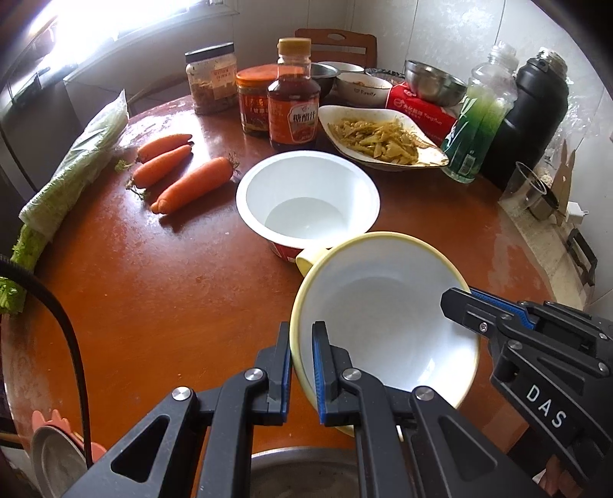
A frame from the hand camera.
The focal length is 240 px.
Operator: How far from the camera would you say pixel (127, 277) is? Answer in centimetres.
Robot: About 18.8 cm
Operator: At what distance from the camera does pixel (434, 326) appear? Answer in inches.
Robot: About 5.3 in
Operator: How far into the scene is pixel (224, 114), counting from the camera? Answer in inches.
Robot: About 13.8 in
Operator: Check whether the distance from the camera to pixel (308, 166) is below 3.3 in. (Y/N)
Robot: N
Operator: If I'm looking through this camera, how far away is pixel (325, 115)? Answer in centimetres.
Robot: About 28.8 cm
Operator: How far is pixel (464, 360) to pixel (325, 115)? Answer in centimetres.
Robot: About 33.4 cm
